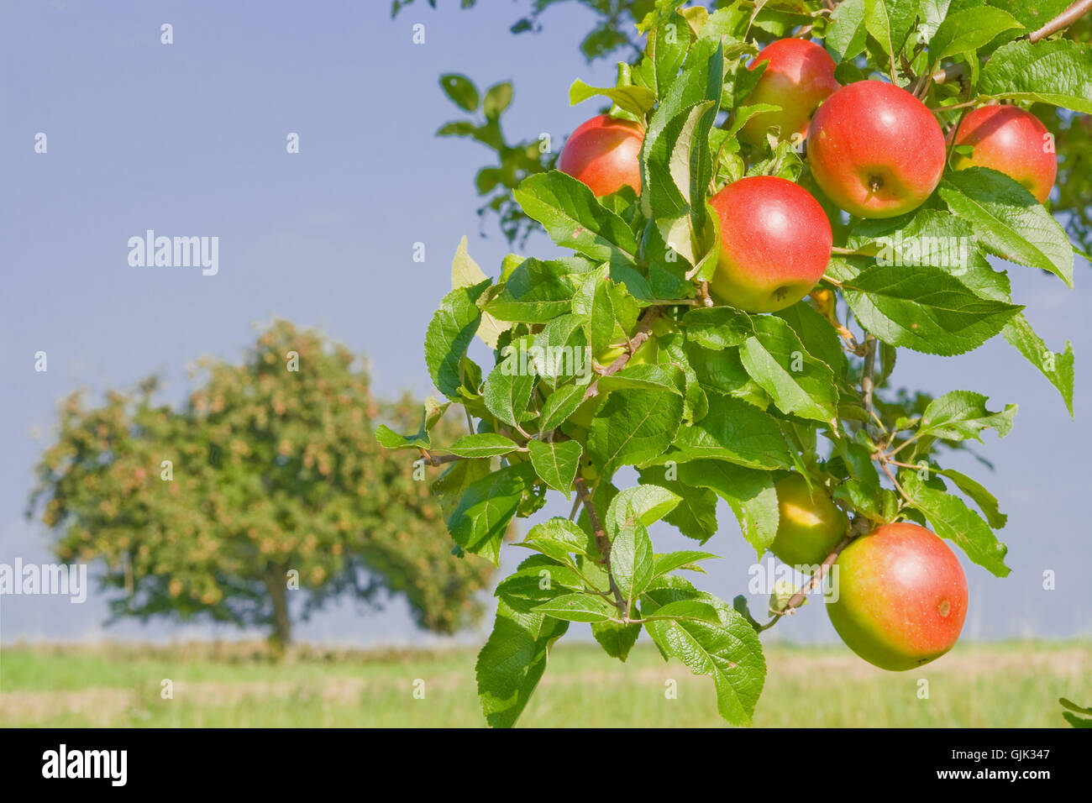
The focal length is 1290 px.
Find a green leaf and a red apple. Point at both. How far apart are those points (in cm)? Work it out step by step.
Green leaf: at (924, 308), depth ≈ 61.1 cm
Red apple: at (899, 596), depth ≈ 67.7 cm
Gap in the image plane ≈ 14.7 cm
Depth gap = 67.7 - 61.1 = 6.6 cm
Distance = √(gap in the image plane² + depth gap²) = √(14.7² + 6.6²) = 16.1 cm
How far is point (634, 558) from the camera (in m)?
0.55
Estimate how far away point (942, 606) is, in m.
0.69
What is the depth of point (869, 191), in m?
0.62
